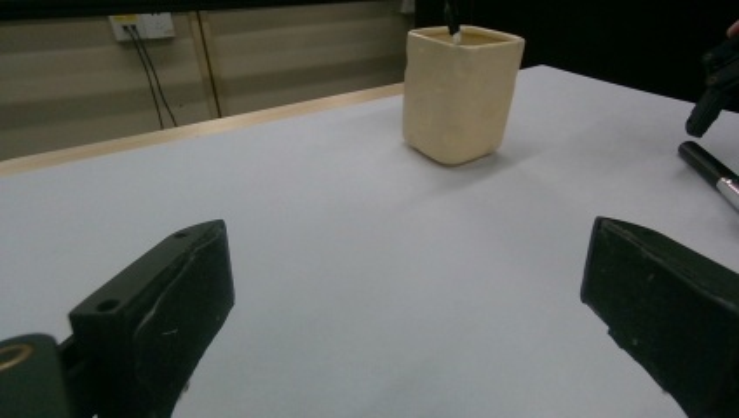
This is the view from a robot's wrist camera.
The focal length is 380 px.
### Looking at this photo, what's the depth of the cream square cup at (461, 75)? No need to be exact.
30 cm

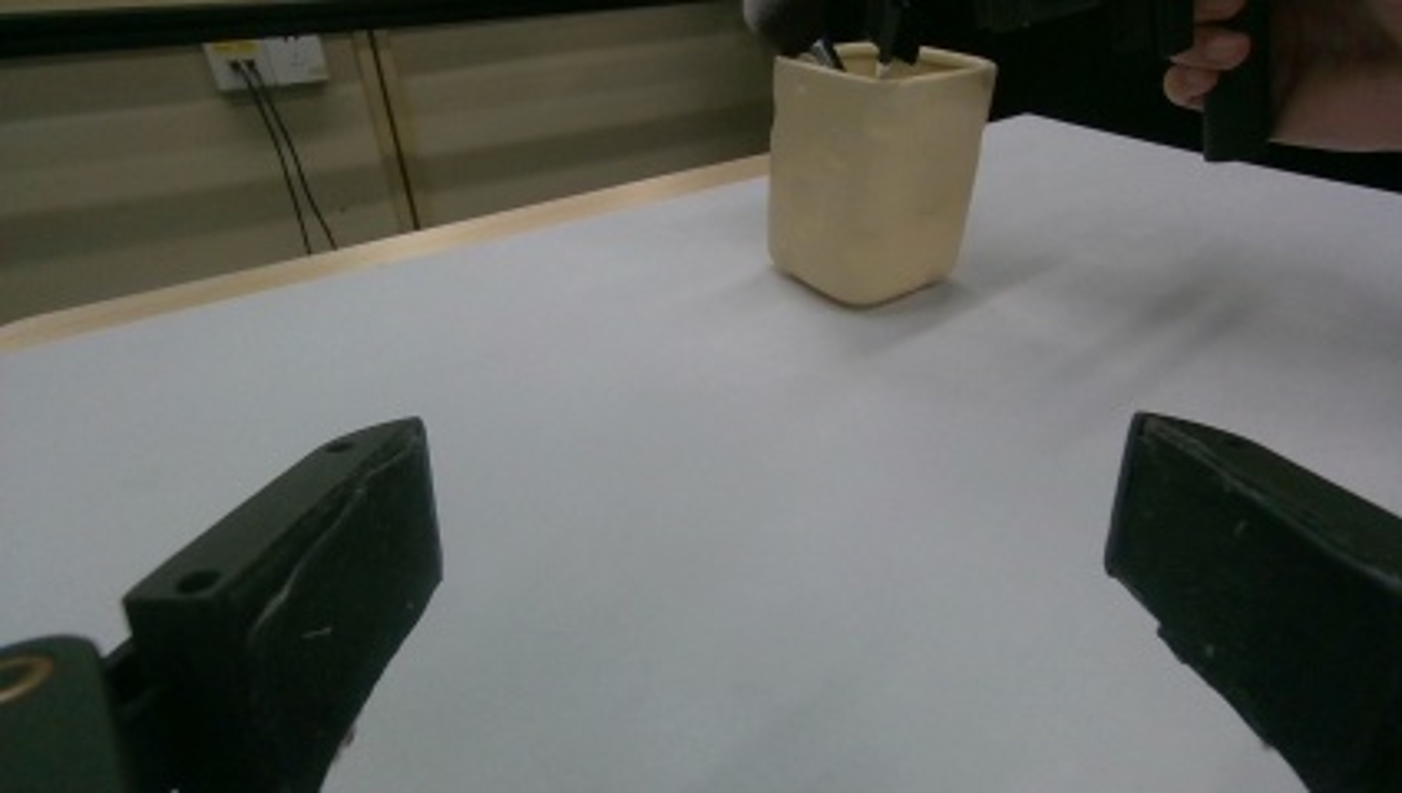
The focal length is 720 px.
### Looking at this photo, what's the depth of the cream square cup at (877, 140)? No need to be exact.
31 cm

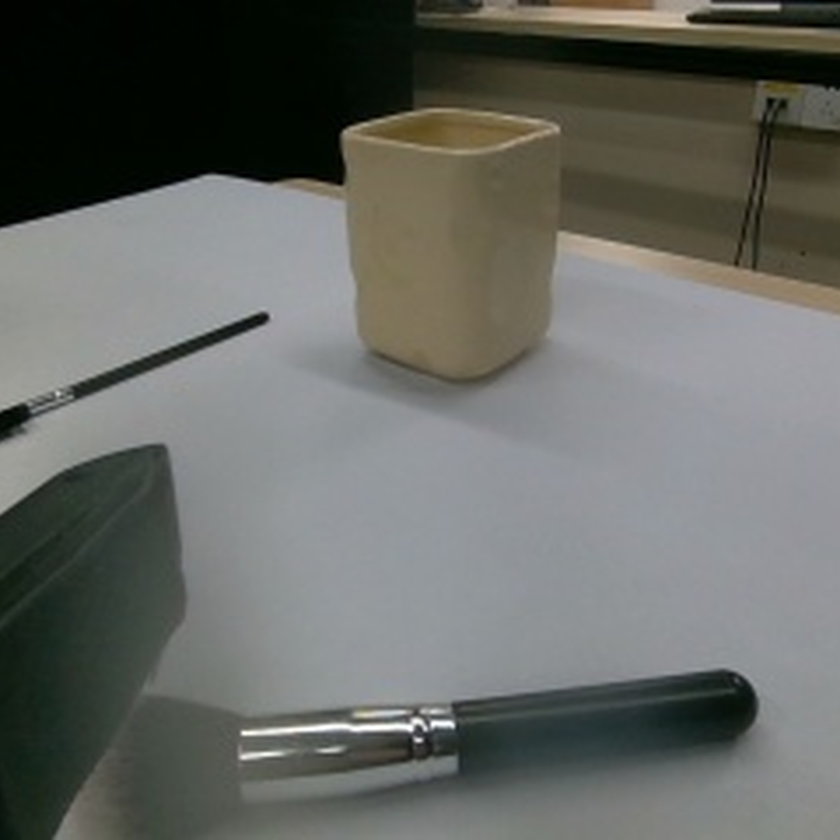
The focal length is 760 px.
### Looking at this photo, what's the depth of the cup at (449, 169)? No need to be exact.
31 cm

